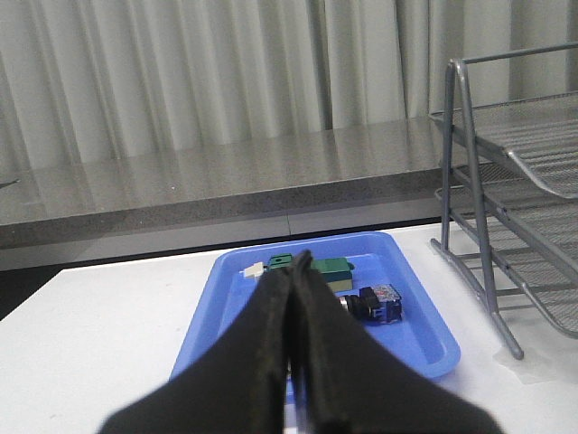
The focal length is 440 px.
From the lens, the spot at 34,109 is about 130 cm away.
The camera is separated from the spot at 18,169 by 135 cm.
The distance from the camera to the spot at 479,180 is 44 cm.
